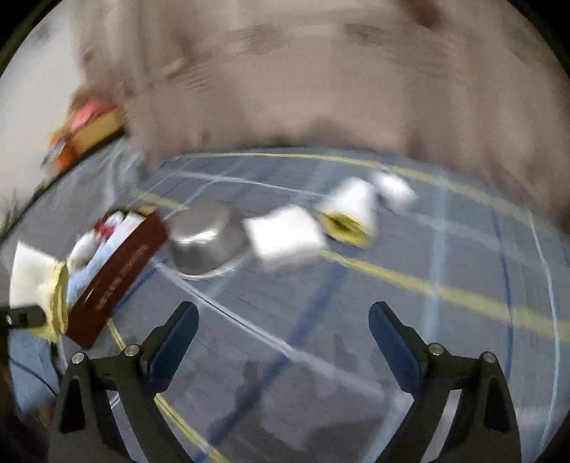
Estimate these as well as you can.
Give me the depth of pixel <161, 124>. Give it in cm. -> 57.4 cm
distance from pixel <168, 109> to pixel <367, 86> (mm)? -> 607 mm
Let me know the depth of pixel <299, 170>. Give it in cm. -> 39.3 cm
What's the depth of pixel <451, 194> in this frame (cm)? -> 27.3 cm
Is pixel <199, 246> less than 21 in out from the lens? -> yes
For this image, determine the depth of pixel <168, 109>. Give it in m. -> 0.553 m
